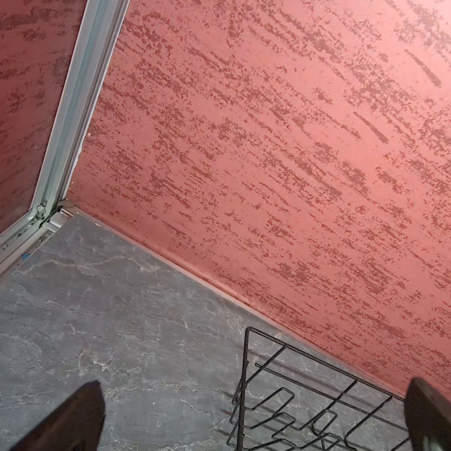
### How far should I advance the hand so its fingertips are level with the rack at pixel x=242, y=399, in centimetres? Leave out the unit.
16.2

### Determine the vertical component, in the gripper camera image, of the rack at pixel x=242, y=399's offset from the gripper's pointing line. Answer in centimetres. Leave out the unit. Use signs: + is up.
-23.8

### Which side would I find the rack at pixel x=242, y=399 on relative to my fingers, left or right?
left

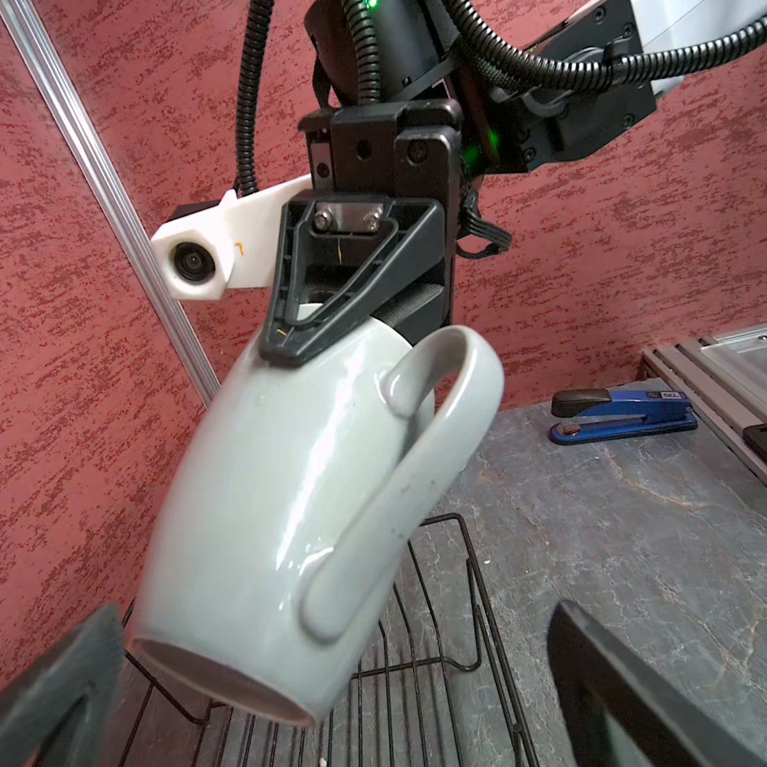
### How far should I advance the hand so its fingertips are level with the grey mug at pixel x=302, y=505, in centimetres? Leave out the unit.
1.9

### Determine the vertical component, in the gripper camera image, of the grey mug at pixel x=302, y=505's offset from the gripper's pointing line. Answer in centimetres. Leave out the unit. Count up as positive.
1.5

